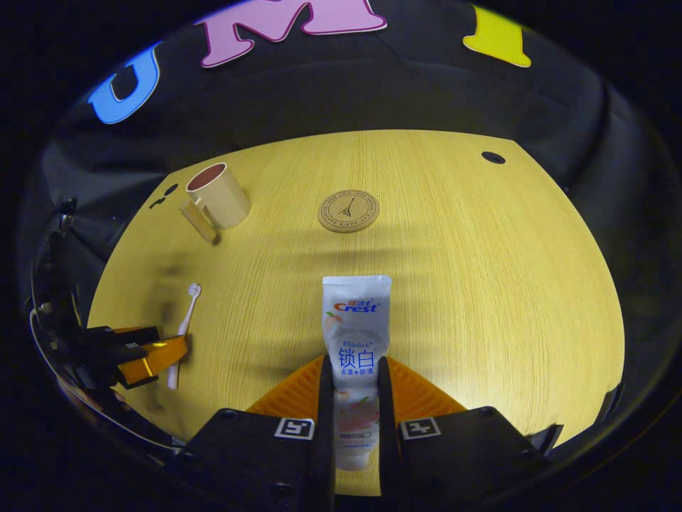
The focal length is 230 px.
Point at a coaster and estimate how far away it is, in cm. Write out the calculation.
Position in the image: (350, 208)
Endpoints: (319, 211), (379, 211)
Size in pixels = 379 - 319 = 60 px
Physical size ≈ 9.4 cm
Distance from the camera = focal length * physical size / size in pixels = 230 * 9.4 / 60 = 36.0 cm
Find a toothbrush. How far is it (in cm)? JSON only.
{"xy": [196, 286], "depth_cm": 28.3}
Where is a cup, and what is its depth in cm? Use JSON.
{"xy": [218, 198], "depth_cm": 30.3}
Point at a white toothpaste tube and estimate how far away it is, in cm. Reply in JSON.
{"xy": [356, 294], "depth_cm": 14.6}
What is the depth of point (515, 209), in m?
0.309
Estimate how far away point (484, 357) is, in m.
0.200
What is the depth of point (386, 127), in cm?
48.4
